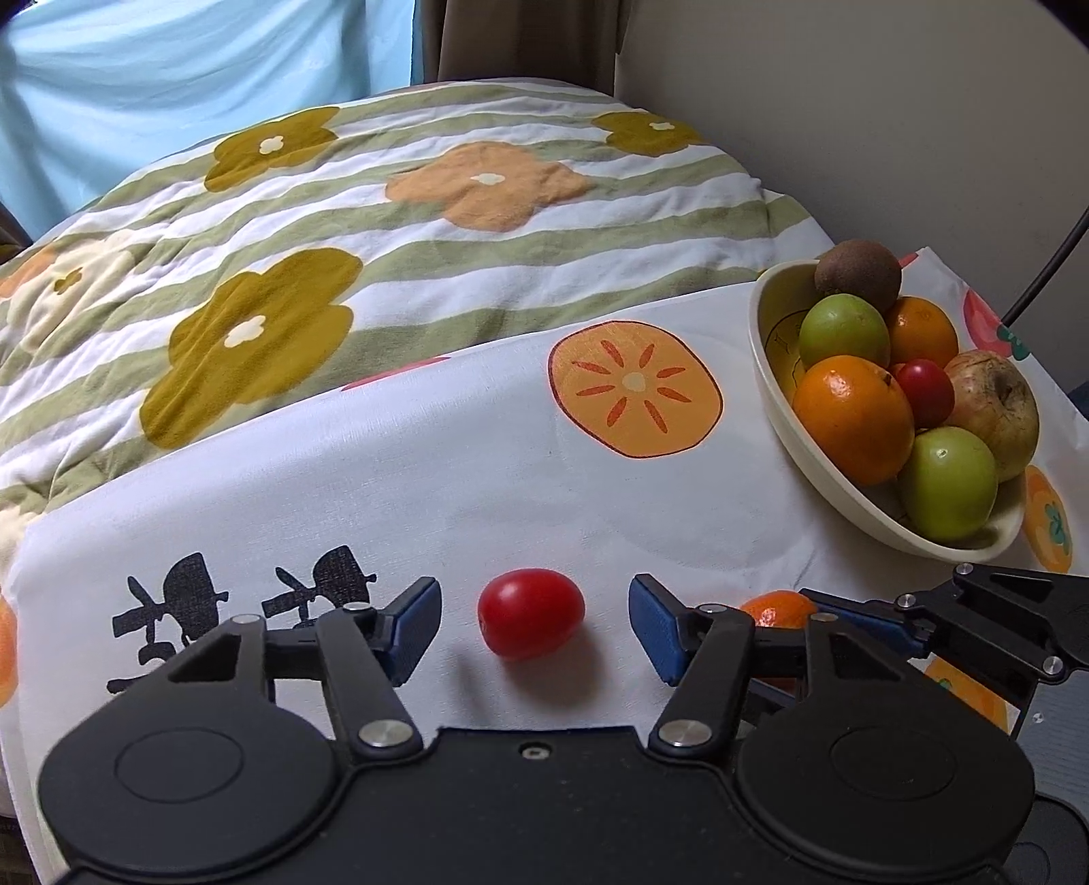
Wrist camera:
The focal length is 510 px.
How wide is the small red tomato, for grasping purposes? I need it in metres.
0.036 m
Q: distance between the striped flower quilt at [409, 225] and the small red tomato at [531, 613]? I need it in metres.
0.579 m
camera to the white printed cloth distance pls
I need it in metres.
0.208 m
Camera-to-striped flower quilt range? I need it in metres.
0.580 m
